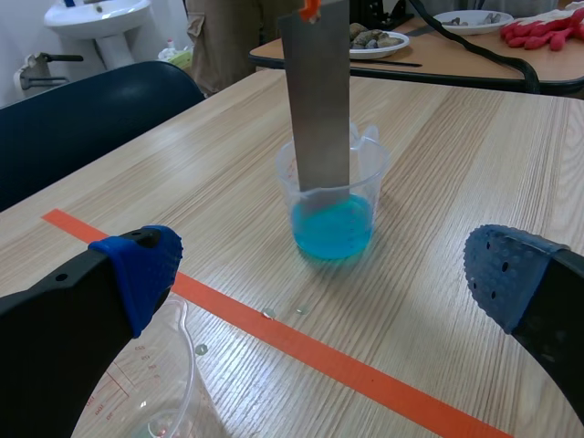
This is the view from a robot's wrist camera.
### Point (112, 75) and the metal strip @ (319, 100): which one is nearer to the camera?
The nearer one is the metal strip @ (319, 100).

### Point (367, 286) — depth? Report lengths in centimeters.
Estimated at 29.8 centimeters.

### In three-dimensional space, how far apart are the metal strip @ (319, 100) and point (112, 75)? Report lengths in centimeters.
About 54.9 centimeters.

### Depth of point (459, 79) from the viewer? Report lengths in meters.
Looks like 0.613 meters.

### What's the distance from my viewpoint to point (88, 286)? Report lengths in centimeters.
Around 7.5 centimeters.

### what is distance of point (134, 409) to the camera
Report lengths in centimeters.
It's 24.0 centimeters away.

